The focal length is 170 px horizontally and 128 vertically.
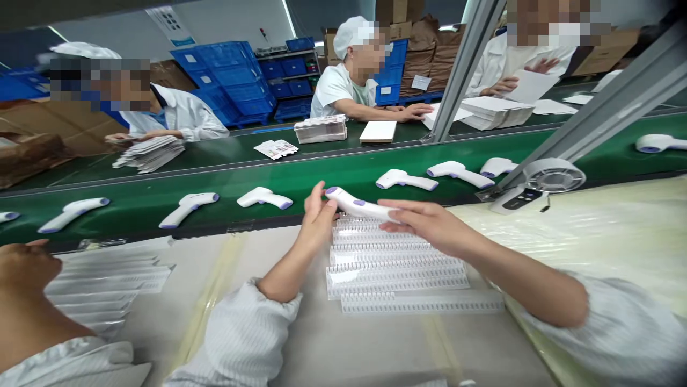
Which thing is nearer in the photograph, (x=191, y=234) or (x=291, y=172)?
(x=191, y=234)

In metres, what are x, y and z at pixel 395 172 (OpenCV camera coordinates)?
(0.131, -0.066, 0.471)

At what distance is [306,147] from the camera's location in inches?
26.69

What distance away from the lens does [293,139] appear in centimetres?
74.4

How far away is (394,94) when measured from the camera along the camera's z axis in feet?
8.200

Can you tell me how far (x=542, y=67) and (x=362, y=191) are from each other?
1.077m

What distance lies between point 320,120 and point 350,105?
22.1 cm

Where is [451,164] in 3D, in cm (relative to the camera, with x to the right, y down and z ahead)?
(28.4, -9.4, 46.2)

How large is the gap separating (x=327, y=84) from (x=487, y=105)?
0.676m

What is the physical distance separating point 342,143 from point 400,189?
0.370 meters

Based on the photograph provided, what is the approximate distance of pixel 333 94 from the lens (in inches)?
31.00

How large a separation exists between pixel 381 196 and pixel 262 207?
0.343 m

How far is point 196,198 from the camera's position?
490mm

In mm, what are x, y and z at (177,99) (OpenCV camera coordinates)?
(-855, -599, 831)

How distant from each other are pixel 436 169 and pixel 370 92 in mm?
852

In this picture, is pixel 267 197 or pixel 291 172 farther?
pixel 291 172

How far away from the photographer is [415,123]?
0.801 metres

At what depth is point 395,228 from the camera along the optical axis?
0.270 metres

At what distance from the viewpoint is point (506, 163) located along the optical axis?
45.3cm

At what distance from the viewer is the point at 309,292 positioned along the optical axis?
0.292 metres
